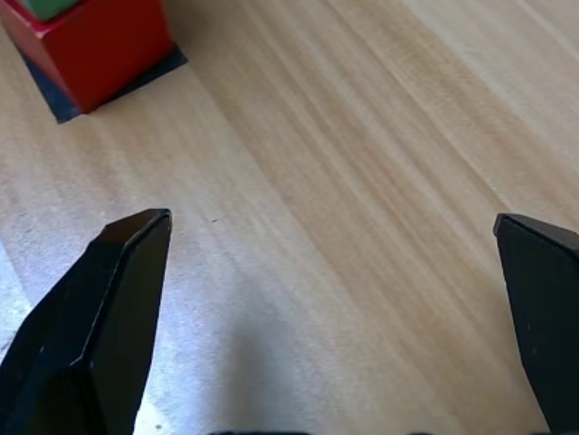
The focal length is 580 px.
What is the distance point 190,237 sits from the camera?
17.5 cm

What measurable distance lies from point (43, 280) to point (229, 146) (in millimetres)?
70

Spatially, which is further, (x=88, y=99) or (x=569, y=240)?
(x=88, y=99)

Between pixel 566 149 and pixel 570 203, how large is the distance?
0.02 m

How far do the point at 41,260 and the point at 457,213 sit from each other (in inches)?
4.98

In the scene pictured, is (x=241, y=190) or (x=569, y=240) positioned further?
(x=241, y=190)

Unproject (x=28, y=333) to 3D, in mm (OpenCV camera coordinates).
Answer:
(-36, 16, 78)

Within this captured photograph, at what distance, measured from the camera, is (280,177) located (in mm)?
182

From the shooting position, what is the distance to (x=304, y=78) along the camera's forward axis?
0.646 ft

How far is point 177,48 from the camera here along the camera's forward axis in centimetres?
20.2

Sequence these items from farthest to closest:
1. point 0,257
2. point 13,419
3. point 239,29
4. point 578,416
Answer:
point 239,29 > point 0,257 > point 578,416 > point 13,419

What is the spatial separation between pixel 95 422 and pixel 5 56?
16.6 centimetres

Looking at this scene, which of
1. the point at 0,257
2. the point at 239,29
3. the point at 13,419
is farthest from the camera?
the point at 239,29

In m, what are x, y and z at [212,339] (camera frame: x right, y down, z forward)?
(-0.022, 0.034, 0.163)

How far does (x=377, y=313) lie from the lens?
0.17 metres

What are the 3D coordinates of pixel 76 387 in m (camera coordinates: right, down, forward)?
(-0.027, 0.022, 0.074)

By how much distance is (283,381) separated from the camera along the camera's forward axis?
6.24 inches

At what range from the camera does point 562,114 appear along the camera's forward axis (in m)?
0.19

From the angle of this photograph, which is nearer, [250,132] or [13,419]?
[13,419]

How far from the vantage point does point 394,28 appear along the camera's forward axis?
0.20m

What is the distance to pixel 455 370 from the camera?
0.16 meters

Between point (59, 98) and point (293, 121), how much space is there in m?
0.08

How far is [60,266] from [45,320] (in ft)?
0.32
